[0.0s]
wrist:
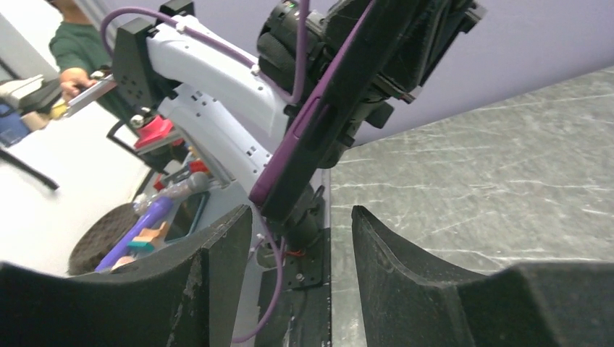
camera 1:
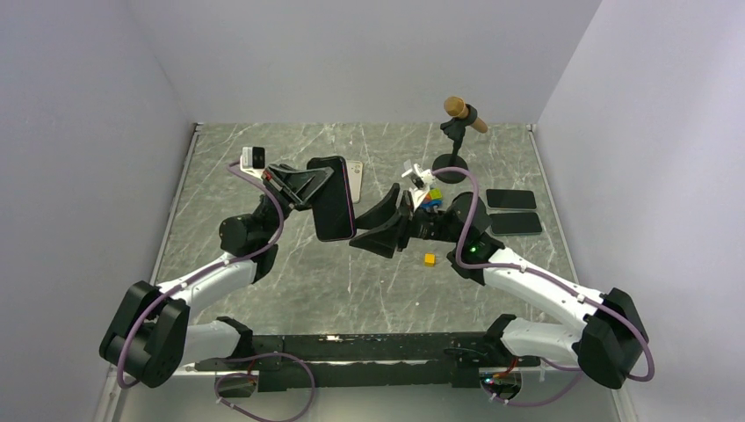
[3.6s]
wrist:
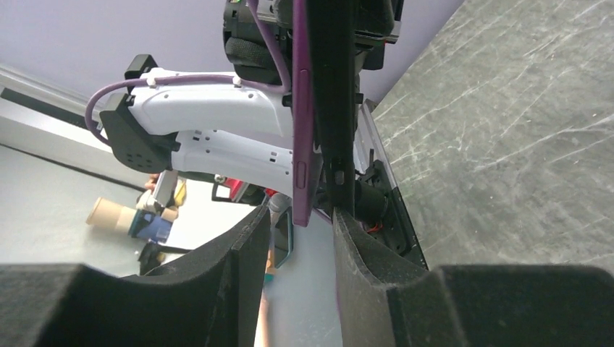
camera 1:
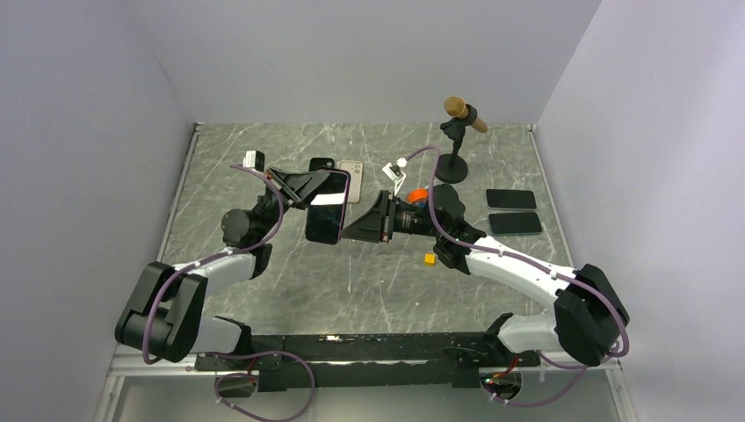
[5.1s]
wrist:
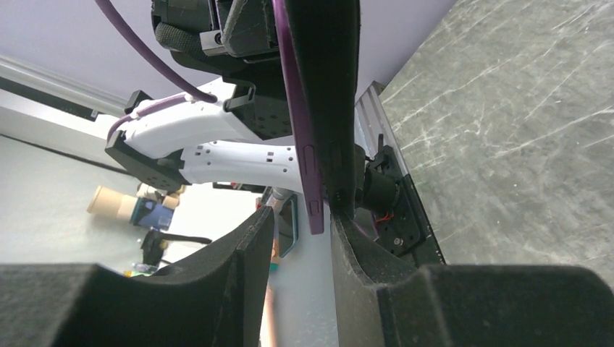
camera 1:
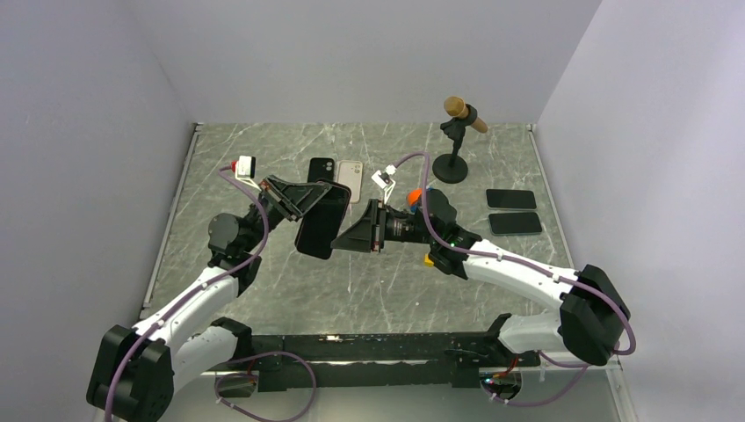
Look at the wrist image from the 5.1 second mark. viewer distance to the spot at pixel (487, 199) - 36.6 cm
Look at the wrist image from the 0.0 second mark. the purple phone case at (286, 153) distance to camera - 12.2 cm
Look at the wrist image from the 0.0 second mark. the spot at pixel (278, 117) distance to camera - 31.7 cm
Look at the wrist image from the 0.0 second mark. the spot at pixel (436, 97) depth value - 70.1 cm
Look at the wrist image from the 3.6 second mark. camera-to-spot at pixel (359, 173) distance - 61.1 cm
